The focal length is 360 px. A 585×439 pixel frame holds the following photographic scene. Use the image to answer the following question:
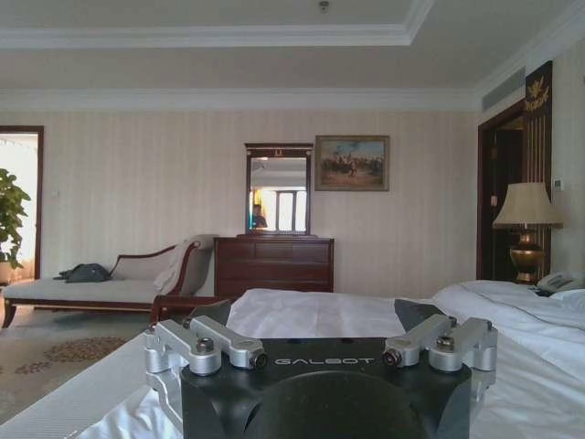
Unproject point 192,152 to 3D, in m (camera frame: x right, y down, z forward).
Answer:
(-1.121, -0.796, 3.984)

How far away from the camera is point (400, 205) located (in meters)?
3.89

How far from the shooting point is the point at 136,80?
146.25 inches

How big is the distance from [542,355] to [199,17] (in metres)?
3.03

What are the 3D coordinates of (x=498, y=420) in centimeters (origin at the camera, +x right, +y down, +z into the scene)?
(39.9, 38.2, 69.7)

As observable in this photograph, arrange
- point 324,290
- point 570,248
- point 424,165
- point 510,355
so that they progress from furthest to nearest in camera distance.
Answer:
1. point 424,165
2. point 324,290
3. point 570,248
4. point 510,355

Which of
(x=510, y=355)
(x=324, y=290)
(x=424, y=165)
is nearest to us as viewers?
(x=510, y=355)

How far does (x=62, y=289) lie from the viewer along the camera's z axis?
3.33 m

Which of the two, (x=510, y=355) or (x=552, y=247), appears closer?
(x=510, y=355)

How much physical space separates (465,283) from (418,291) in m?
2.04

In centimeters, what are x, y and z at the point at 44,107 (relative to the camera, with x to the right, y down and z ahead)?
(-280.2, -131.2, 402.2)

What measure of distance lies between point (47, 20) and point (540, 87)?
3907 mm

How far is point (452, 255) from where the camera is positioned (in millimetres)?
3858

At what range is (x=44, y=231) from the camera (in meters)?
4.01

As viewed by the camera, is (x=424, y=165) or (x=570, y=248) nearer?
(x=570, y=248)

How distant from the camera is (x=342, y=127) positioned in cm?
392.5

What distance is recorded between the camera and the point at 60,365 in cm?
244.9

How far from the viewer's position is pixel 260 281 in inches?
136.90

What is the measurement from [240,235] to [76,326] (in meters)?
1.77

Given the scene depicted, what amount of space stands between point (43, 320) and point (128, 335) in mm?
1109

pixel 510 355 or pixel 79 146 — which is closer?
pixel 510 355

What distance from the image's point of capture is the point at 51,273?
400.1 centimetres

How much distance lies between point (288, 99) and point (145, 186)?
184.6 cm
